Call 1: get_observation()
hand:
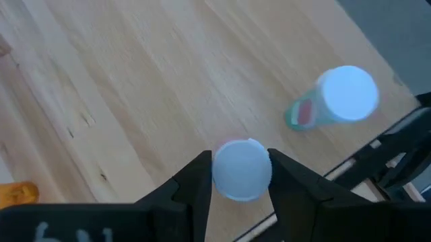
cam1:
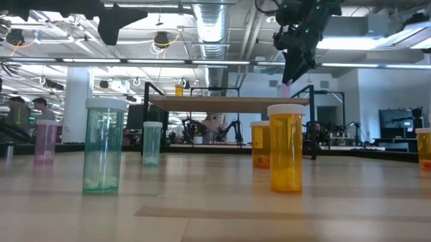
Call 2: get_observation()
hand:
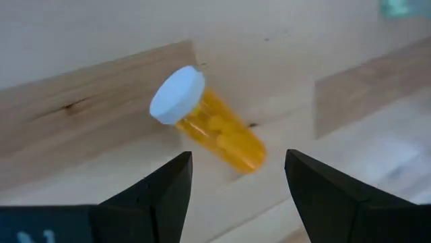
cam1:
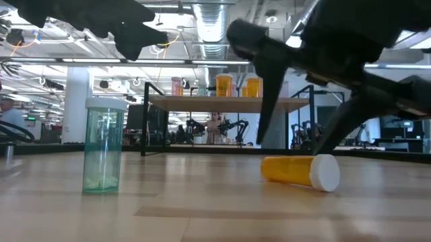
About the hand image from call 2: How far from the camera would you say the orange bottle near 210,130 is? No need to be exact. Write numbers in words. one hundred millimetres
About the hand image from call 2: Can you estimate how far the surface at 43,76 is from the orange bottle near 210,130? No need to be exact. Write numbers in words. sixty-eight millimetres
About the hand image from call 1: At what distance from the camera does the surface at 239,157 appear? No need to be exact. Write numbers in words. ninety-six millimetres
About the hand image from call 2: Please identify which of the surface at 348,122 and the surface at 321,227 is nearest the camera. the surface at 321,227
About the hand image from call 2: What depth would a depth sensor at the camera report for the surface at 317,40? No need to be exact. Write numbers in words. one hundred thirty millimetres
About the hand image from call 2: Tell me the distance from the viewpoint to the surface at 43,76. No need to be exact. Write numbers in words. eighty-one millimetres
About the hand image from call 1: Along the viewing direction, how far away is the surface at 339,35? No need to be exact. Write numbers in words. one hundred sixty-seven millimetres
